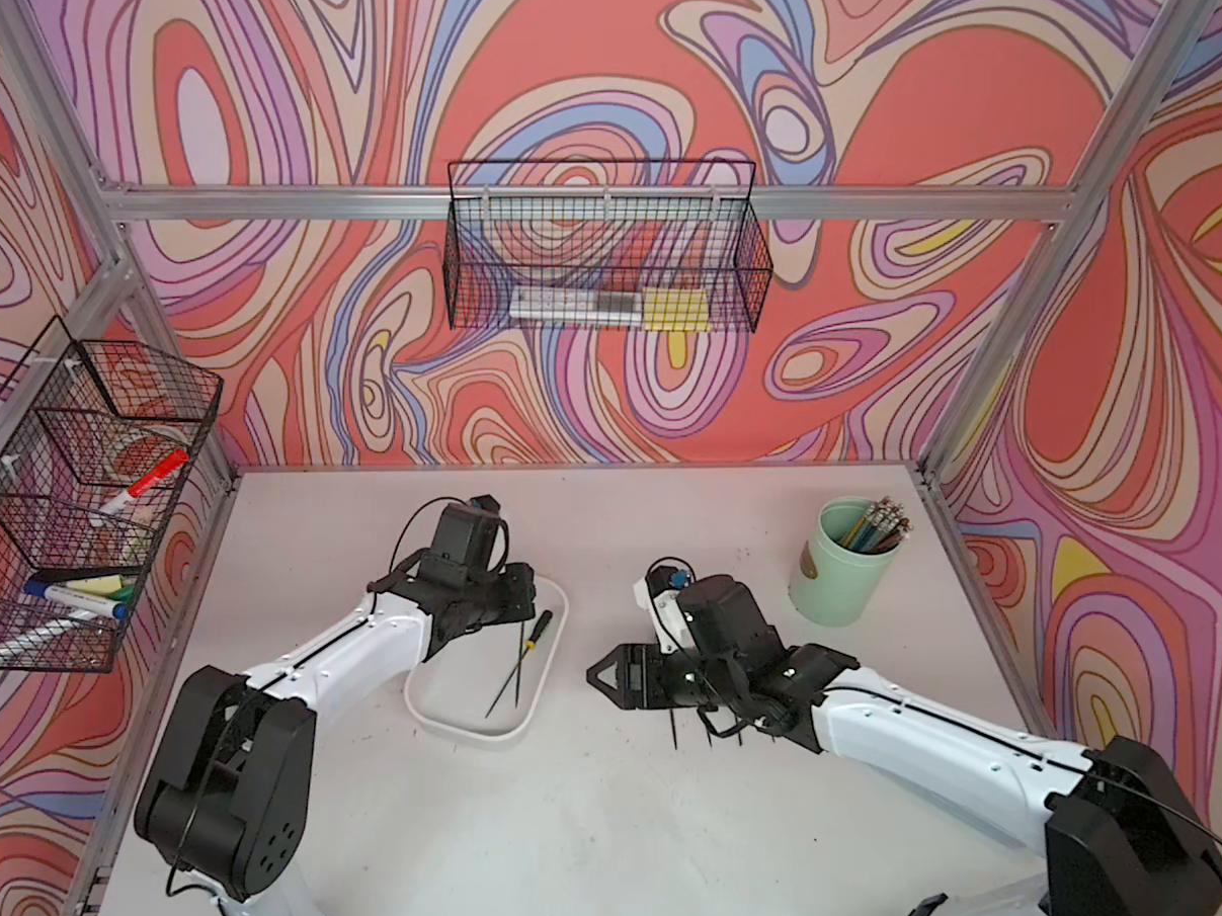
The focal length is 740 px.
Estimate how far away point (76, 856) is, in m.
0.887
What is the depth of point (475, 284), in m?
1.024
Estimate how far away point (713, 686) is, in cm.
69.8
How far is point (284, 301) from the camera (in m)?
1.037
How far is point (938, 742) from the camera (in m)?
0.520
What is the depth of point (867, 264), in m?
1.007
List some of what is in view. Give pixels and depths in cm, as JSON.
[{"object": "green pencil cup", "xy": [833, 582], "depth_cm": 98.9}, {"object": "clear tube in basket", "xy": [614, 308], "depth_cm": 83.5}, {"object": "yellow box in basket", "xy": [661, 302], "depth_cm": 92.7}, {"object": "coloured pencils bundle", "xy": [881, 526], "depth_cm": 91.7}]
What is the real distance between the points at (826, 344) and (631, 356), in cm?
28.9
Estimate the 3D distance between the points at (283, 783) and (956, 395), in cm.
112.9
